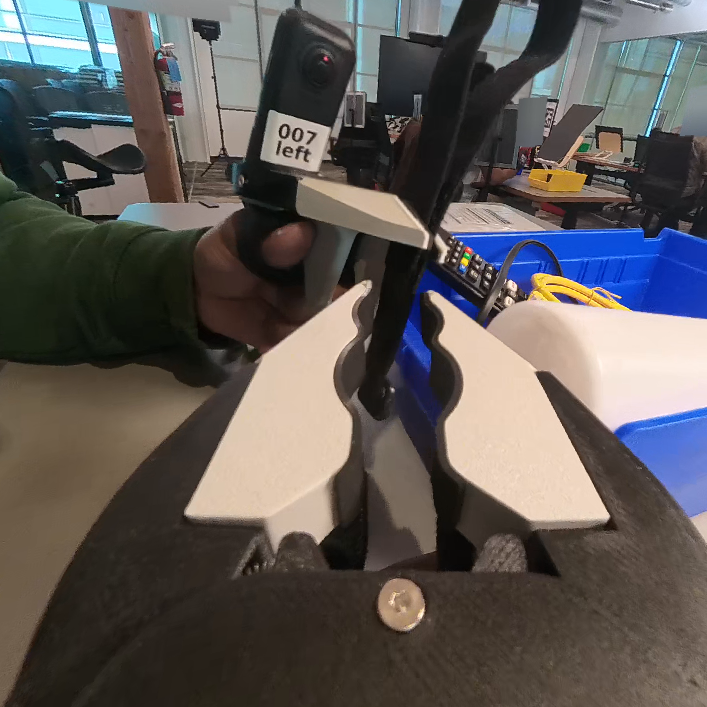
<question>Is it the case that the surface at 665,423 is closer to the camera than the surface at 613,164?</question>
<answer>Yes</answer>
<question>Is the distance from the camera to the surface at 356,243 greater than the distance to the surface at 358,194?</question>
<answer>Yes</answer>
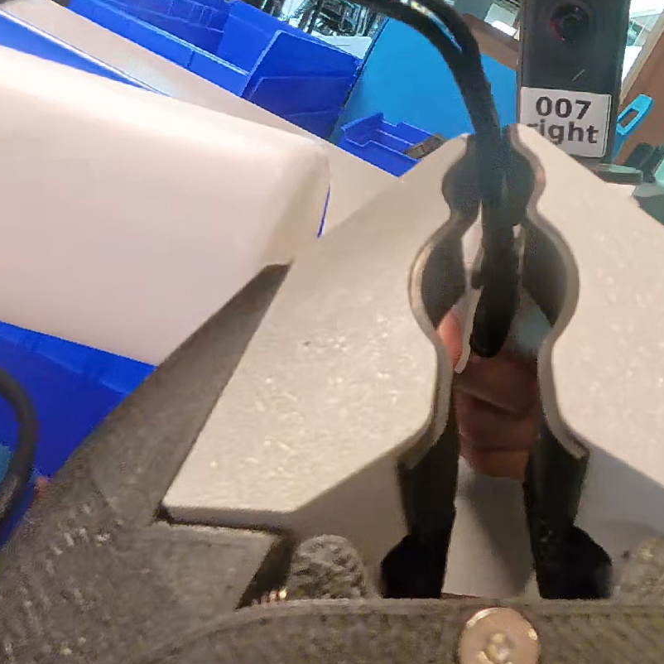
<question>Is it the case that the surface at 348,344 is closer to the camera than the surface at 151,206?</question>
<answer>Yes</answer>
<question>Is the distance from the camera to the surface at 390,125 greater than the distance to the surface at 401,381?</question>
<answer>Yes</answer>
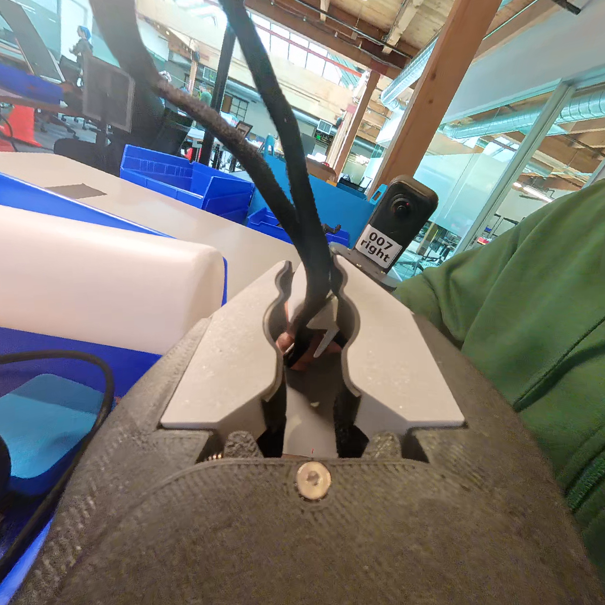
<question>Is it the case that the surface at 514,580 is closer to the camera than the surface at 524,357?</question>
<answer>Yes</answer>
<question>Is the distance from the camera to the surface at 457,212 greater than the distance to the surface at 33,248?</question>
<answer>Yes</answer>
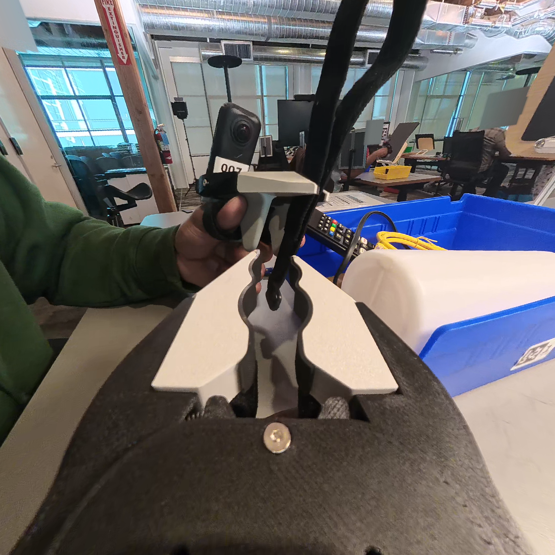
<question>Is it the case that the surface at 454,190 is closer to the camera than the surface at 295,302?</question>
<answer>No</answer>
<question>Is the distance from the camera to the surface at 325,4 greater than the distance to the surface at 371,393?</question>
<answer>Yes</answer>
